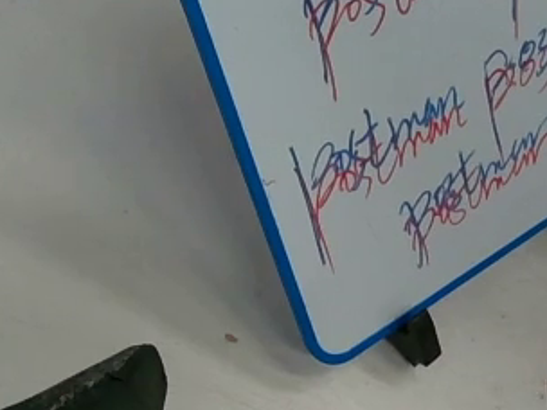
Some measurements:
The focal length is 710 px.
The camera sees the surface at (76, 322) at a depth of 35.9cm.
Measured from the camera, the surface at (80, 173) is 39.1cm away.
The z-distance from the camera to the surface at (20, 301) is 35.8cm.
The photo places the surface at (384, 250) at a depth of 35.0cm.
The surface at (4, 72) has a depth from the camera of 40.5cm.
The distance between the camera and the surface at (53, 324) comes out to 35.7cm.
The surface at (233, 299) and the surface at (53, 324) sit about 8.8cm from each other.
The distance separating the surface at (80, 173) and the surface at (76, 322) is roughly 8.0cm.
